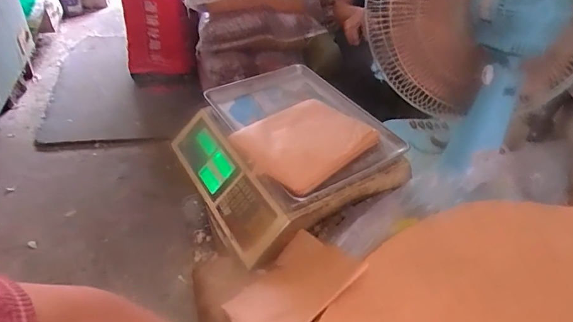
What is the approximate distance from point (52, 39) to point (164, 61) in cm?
70.5

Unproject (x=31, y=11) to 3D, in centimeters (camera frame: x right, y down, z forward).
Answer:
(-109.6, -64.4, 175.3)

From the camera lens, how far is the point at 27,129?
1.52m

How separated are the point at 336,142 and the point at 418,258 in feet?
0.73

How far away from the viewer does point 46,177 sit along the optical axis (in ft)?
4.63

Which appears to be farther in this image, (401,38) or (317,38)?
(317,38)

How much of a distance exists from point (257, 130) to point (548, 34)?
0.45m

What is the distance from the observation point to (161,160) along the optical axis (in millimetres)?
1497

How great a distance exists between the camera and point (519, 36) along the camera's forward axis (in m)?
0.57

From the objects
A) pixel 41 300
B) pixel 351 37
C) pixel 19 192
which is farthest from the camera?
pixel 19 192

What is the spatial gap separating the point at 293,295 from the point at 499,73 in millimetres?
448

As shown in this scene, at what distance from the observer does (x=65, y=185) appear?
4.618ft

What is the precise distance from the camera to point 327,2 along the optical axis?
66.32 inches

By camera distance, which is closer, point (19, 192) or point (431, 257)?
point (431, 257)

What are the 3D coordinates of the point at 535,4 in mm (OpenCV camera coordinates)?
(335, -211, 537)

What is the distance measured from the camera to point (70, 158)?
147.7 cm

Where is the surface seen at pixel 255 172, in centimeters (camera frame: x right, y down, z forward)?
(-4.6, 1.7, 61.6)

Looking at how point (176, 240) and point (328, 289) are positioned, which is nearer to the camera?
point (328, 289)

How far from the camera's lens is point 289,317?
50.8 cm

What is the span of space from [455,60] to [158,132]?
1216 mm

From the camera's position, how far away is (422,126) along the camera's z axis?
86.7 cm

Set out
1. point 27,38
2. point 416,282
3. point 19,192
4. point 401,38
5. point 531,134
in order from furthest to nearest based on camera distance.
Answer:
point 27,38 > point 19,192 > point 531,134 > point 401,38 > point 416,282

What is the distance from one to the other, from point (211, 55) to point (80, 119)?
1.939 feet
